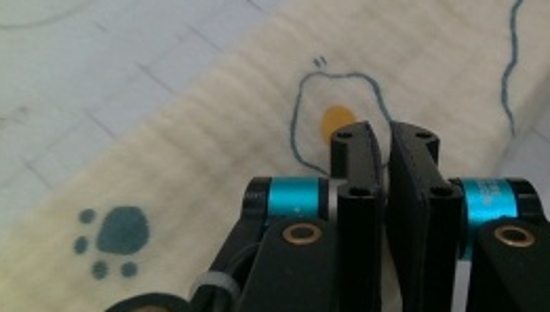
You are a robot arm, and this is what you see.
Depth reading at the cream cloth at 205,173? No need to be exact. It's roughly 102 millimetres from the lens.
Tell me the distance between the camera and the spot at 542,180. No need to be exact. About 118 millimetres from the camera.
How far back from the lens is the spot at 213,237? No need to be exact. 88 millimetres, roughly.
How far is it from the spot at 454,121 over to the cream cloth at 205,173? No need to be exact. Just about 56 millimetres.
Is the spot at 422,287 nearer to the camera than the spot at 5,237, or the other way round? The spot at 422,287 is the nearer one.
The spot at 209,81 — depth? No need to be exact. Roughly 110 millimetres.
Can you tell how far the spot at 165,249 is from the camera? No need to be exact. I'd estimate 87 millimetres.
